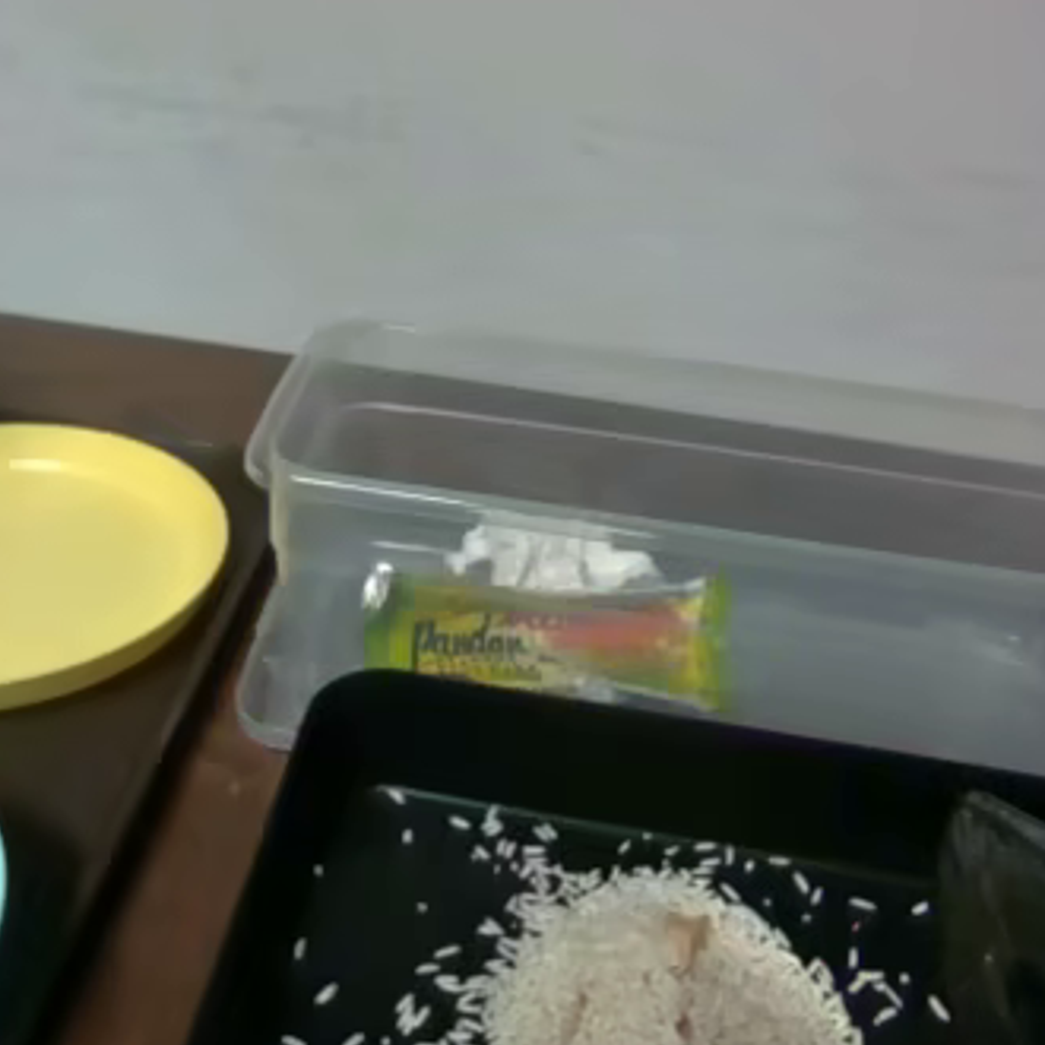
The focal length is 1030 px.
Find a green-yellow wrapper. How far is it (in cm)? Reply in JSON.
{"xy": [609, 647], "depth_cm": 35.8}
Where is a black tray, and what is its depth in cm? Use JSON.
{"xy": [650, 780], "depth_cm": 30.6}
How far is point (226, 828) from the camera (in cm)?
30.7
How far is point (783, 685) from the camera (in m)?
0.370
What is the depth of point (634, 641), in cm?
36.1
